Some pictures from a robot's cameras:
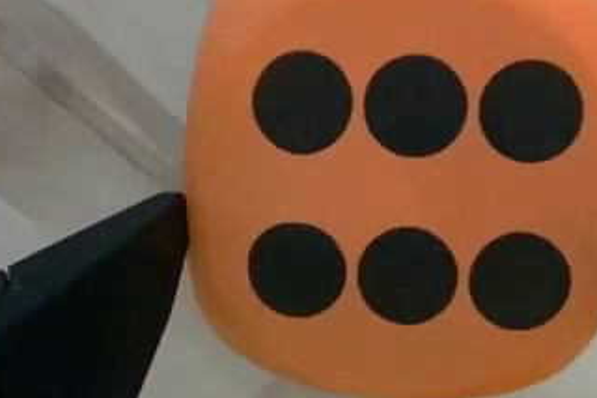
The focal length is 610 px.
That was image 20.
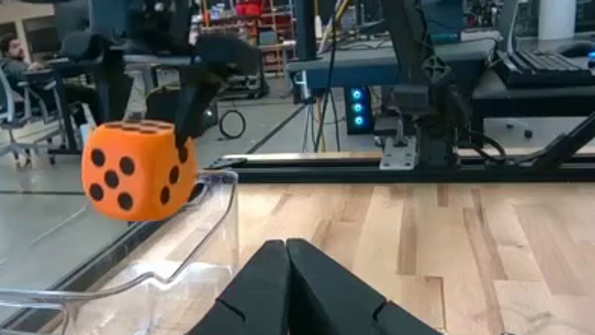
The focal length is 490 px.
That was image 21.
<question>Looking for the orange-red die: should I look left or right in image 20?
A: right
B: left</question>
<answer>A</answer>
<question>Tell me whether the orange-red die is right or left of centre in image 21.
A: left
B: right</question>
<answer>A</answer>
